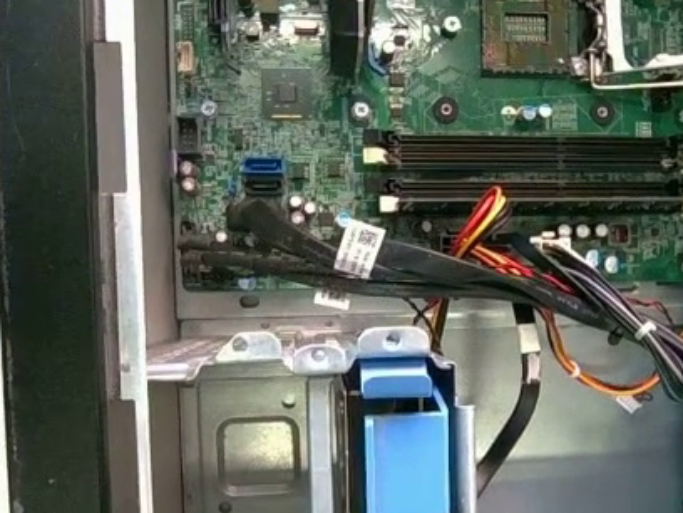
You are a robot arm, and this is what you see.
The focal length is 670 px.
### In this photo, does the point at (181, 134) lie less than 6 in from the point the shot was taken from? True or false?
false

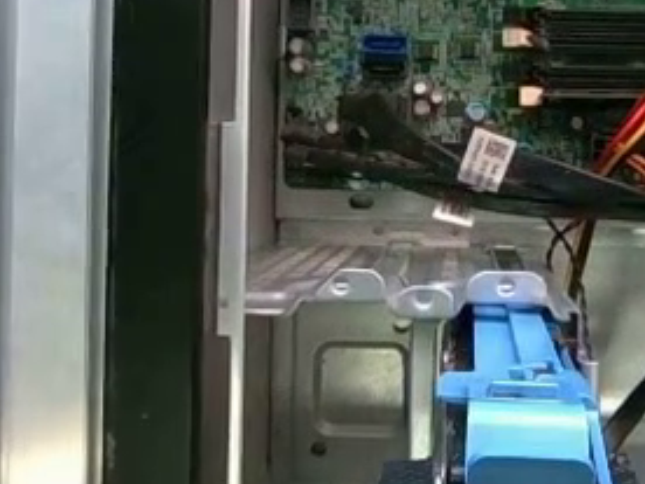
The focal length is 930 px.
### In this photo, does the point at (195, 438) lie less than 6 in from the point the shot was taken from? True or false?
false

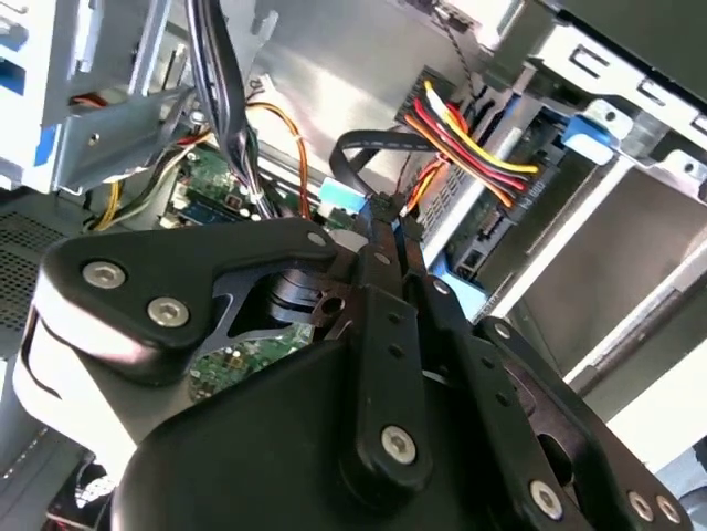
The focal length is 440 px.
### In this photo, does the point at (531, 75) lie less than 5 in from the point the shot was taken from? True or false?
false

